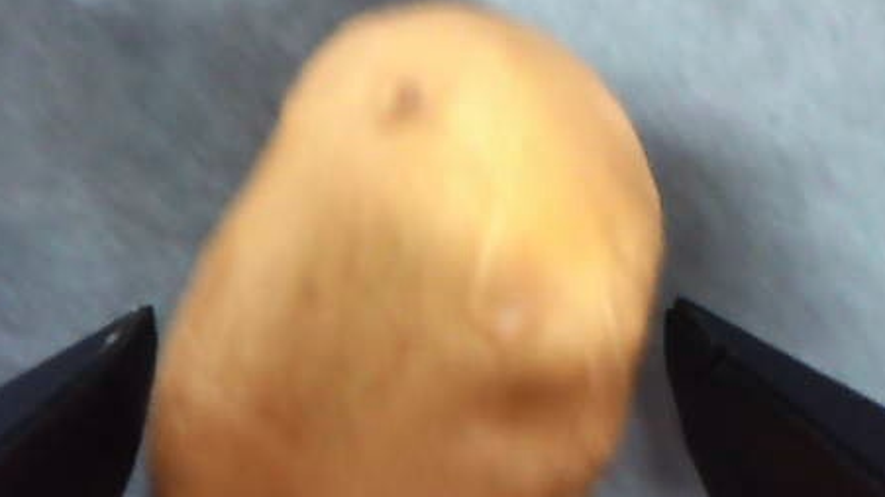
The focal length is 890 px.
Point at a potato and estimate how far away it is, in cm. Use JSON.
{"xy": [399, 368], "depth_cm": 9.9}
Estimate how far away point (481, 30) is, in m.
0.121
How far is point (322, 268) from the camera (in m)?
0.103
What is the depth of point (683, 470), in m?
0.144
